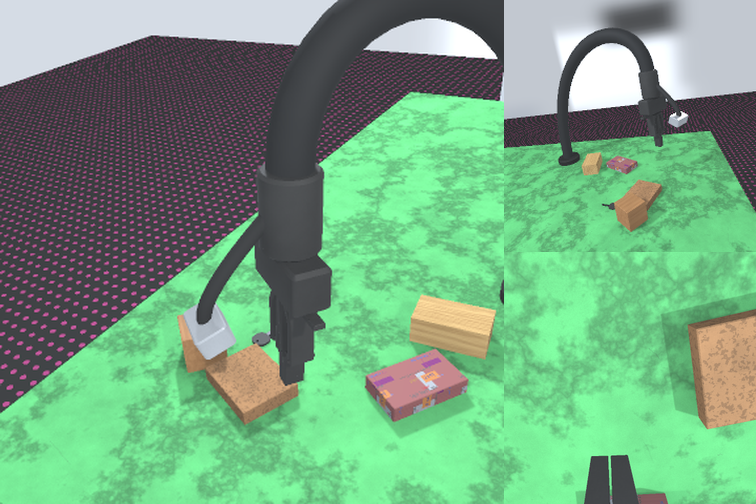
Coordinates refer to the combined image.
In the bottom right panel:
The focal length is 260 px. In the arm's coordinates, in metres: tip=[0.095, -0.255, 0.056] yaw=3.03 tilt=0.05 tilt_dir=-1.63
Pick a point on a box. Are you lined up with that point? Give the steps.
Box: at (733, 367)
Spot straight below the gripper: (606, 377)
Error right in the picture ≈ 0.087 m
Error up in the picture ≈ 0.012 m
Picture right, in the arm's axes = (cos(yaw), sin(yaw)) = (cos(3.03), sin(3.03)) = (-0.994, 0.111)
Picture up, in the arm's axes = (-sin(yaw), cos(yaw)) = (-0.111, -0.994)
Move = error right * picture right + error up * picture up = 0.087 * (-0.994, 0.111) + 0.012 * (-0.111, -0.994) = (-0.088, -0.002) m
New position = tip + move = (0.095, -0.255) + (-0.088, -0.002) = (0.007, -0.257) m
Length of the move = sqrt((-0.088)^2 + (-0.002)^2) = 0.088 m
Lined up (within 0.02 m)? 0.088 >= 0.02, so no
